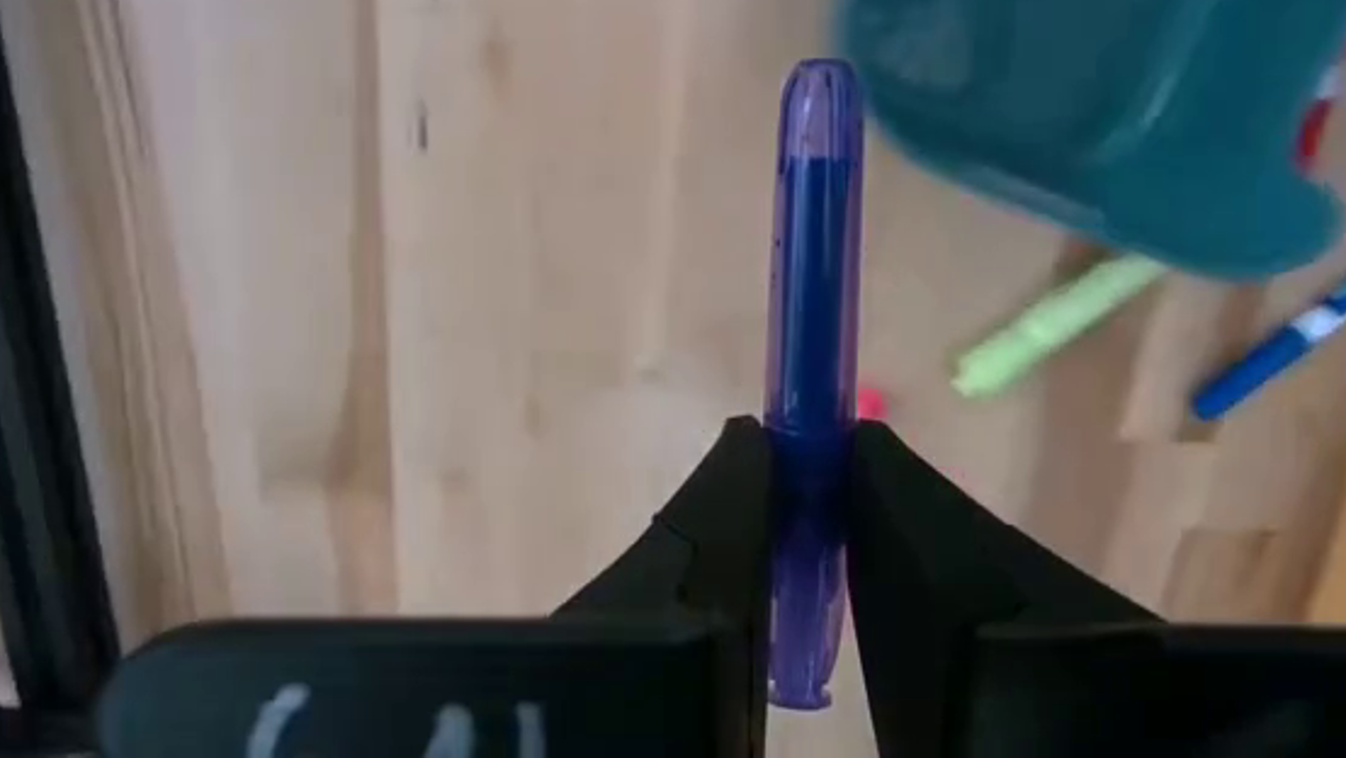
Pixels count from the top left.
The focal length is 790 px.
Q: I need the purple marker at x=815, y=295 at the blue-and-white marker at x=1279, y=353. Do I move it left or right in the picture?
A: Right.
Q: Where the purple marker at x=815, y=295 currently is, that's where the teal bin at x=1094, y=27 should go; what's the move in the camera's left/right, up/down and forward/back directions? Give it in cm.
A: Left: 10.0 cm, down: 8.9 cm and back: 15.4 cm.
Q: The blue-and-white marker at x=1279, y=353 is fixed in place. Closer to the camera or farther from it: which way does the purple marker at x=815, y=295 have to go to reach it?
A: Farther.
